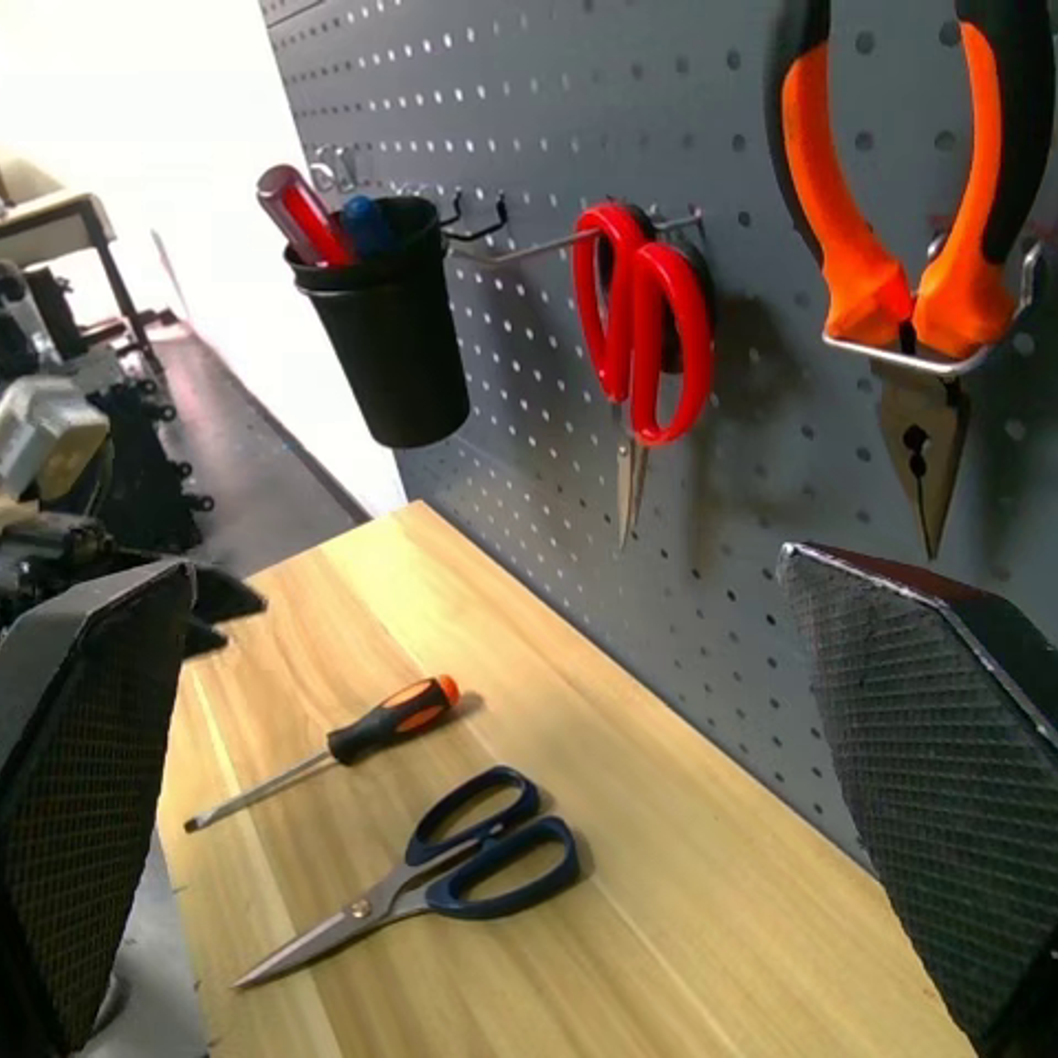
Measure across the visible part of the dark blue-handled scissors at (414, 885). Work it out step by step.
True size ≈ 16.4 cm
Edge pixels: (258, 964), (551, 817)
Apparent size = √((551 - 258)² + (964 - 817)²) = 328 px
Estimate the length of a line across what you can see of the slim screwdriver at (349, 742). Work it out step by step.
True size ≈ 18.6 cm
Edge pixels: (186, 824), (458, 688)
Apparent size = √((458 - 186)² + (824 - 688)²) = 304 px
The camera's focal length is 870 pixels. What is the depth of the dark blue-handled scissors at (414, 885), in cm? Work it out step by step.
Depth = focal length · true size / apparent size = 870 · 16.4 / 328 = 43.5 cm
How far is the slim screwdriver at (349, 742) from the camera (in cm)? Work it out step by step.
Depth = focal length · true size / apparent size = 870 · 18.6 / 304 = 53.2 cm
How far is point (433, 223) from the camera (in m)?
0.40
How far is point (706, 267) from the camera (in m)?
0.29
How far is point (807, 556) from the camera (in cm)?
9.8
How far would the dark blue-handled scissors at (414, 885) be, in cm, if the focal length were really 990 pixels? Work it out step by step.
Depth = focal length · true size / apparent size = 990 · 16.4 / 328 = 49.5 cm
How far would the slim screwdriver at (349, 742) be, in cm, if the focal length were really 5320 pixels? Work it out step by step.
Depth = focal length · true size / apparent size = 5320 · 18.6 / 304 = 325.5 cm
